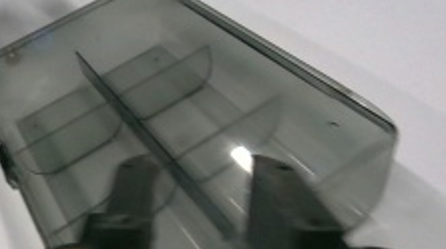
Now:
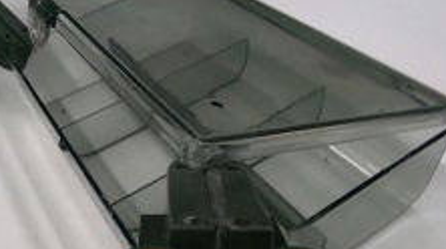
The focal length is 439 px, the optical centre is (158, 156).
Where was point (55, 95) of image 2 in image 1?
[28, 110]
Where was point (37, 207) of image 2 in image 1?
[9, 227]
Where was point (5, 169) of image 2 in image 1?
out of view
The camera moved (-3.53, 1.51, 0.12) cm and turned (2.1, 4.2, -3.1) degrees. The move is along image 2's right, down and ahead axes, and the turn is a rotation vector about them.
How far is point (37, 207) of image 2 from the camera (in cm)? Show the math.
Same point in image 1: (9, 227)
Lens distortion: small
Corrected for the turn = (9, 227) rotated by (-2.1, -4.2, 3.1) degrees = (-33, 237)
Disparity in x = -33 - 37 = -70 px
Pixels from centre = -33 - 158 = -191 px
Depth = (focal length * move right - pixels from centre * move ahead) / disparity = (439 * (-3.53) - (-191) * 0.12) / (-70) = (-1549.67 - (-22.92)) / (-70) = -1526.75 / (-70) = 21.8 cm
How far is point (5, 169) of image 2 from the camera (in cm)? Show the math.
Same point in image 1: out of view, so can't triangulate
Depth by eye: about 24.2 cm
